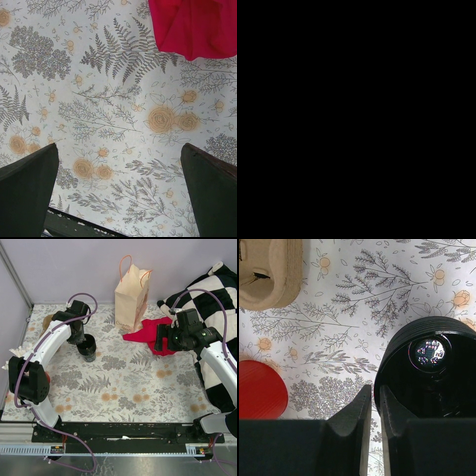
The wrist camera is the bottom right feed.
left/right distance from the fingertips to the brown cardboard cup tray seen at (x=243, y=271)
Left 15.2 cm
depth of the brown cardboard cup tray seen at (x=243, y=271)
Approximately 23.8 cm
